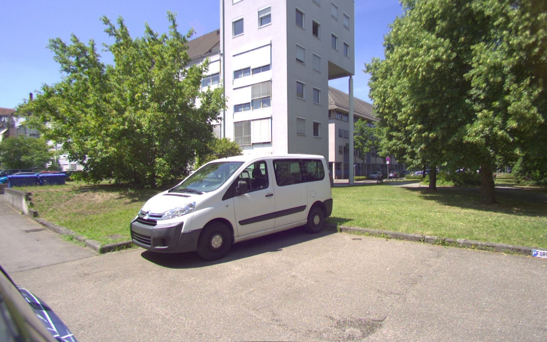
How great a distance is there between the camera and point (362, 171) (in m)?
50.9

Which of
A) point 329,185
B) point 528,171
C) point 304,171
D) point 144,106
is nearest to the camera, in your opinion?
point 304,171

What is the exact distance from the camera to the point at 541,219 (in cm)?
791

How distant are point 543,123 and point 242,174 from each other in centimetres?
1056

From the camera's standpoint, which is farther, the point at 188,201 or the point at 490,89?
the point at 490,89

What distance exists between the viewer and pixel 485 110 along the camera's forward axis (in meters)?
9.56

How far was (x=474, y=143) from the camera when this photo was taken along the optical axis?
34.9ft

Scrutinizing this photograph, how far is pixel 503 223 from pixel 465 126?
3.55 m

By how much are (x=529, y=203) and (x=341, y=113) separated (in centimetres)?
4235

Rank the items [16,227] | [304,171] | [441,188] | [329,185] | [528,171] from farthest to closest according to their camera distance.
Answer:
[528,171]
[441,188]
[16,227]
[329,185]
[304,171]

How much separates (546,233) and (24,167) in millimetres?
62216

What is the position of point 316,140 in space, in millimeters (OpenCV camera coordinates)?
(4501, -2692, 26782)

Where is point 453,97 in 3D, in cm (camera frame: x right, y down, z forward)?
(665, -255, 1025)

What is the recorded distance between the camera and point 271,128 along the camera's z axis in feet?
79.5

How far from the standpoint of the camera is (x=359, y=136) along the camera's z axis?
50220mm

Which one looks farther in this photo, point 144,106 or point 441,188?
point 441,188

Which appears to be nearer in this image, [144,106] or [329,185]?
[329,185]

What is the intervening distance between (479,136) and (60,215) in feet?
45.2

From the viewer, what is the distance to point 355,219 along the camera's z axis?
8.03 metres

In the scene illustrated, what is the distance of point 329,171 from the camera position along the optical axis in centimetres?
756

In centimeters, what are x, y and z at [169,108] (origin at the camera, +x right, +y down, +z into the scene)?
(-427, -258, 1217)

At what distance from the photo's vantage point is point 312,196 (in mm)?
6820

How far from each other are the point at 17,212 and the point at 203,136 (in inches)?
313
